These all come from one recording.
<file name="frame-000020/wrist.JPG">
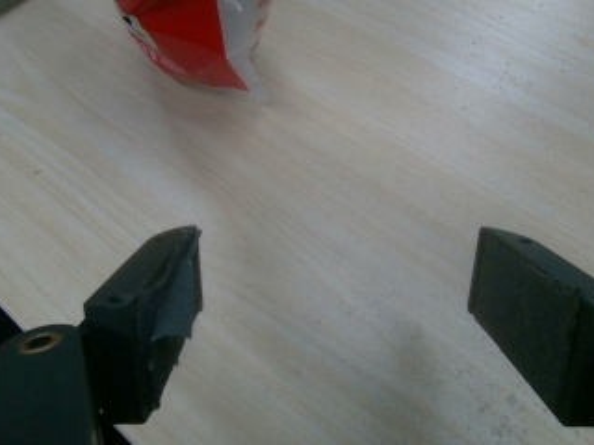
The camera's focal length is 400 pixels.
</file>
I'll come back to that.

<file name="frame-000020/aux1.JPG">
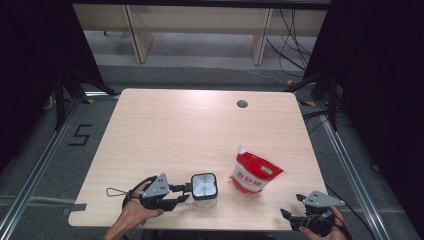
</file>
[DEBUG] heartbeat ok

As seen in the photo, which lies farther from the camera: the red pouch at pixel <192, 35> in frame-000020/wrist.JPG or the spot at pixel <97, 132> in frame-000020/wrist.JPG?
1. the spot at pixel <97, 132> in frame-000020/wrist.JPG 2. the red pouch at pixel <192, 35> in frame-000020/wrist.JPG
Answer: 1.
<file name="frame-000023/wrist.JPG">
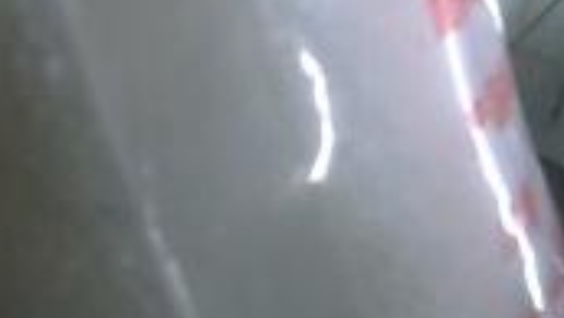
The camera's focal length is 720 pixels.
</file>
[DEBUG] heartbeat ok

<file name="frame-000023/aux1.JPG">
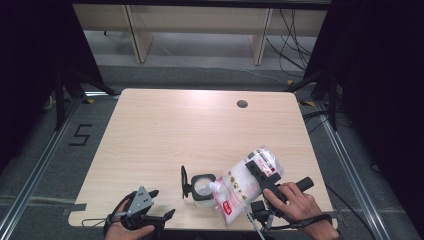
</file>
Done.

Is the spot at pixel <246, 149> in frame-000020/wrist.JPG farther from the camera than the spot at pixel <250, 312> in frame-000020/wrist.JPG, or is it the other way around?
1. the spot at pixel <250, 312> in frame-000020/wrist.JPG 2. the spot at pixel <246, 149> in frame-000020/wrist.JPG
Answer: 2.
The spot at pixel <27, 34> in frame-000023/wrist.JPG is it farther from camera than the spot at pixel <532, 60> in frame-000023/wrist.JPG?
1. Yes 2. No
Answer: 2.
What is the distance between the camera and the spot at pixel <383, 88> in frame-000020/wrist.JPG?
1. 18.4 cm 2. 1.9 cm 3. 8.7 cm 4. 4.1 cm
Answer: 1.
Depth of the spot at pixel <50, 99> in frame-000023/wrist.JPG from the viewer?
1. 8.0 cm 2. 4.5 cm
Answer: 2.
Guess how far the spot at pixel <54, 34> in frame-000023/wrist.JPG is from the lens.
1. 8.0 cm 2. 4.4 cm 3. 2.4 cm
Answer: 2.
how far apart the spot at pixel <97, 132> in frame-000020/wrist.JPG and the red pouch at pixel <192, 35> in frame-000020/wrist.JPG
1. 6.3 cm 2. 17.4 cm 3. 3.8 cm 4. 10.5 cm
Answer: 1.
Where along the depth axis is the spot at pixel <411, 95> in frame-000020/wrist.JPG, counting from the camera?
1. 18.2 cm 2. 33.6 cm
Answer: 1.
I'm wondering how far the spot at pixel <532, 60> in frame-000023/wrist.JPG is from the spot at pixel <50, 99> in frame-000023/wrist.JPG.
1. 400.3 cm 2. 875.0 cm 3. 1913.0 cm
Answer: 1.
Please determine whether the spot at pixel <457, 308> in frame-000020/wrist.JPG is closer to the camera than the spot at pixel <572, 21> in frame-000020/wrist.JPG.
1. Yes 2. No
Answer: 1.
